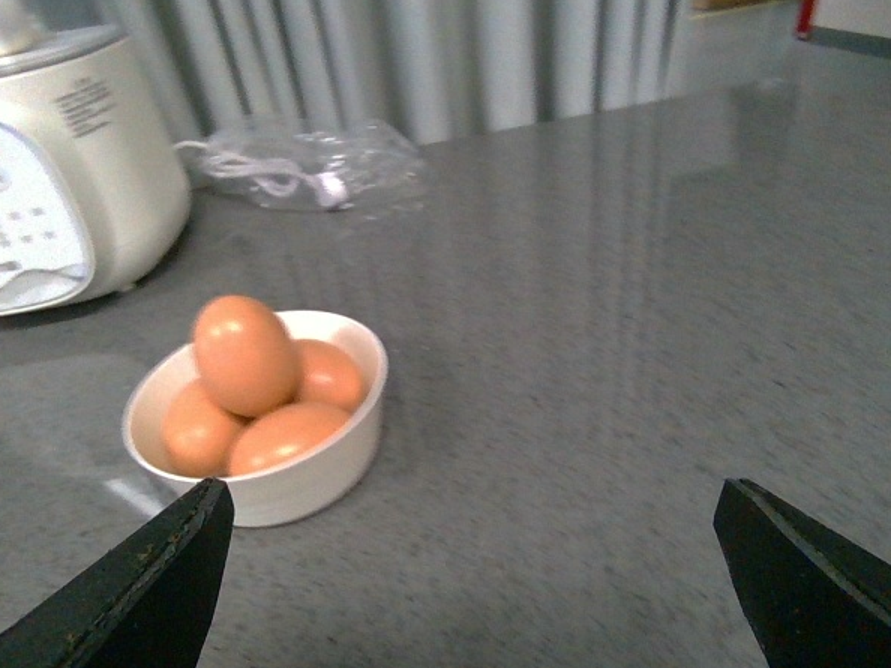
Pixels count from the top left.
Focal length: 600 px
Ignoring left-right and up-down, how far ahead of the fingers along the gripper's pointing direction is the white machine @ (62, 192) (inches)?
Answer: 11.9 inches
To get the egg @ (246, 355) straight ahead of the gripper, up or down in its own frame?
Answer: down
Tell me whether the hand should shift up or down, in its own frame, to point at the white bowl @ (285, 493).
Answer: down
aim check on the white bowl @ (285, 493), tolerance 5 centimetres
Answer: no
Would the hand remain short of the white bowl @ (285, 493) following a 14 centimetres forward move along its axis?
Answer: no
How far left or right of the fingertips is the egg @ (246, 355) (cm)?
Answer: left 7.5 centimetres
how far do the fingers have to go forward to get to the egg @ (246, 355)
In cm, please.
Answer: 13.4 centimetres
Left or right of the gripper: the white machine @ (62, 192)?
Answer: left
